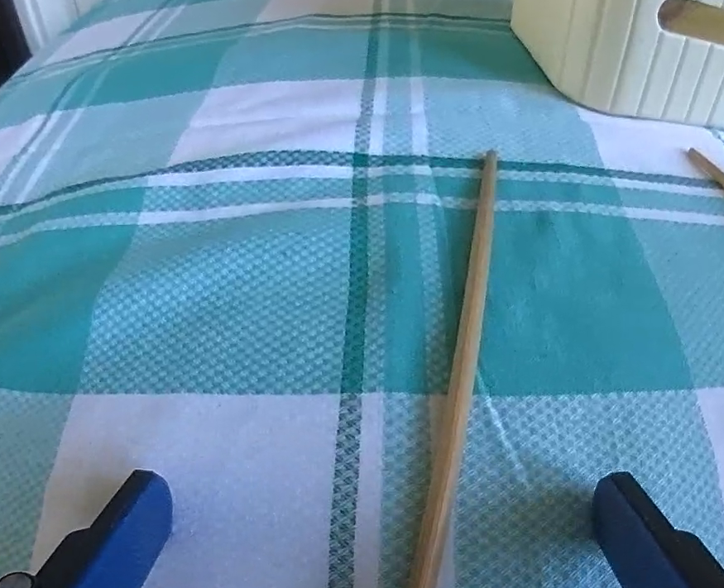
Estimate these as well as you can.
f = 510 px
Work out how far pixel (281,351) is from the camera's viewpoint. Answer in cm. About 13.4 centimeters.
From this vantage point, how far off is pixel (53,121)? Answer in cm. Approximately 23.6 centimeters.
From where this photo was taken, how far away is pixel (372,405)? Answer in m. The camera is 0.123 meters from pixel (372,405).
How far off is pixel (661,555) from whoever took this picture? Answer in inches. It's roughly 2.7 inches from the lens.
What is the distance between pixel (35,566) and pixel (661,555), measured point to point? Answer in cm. They're about 13.9 centimeters apart.
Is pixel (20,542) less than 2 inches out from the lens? Nope
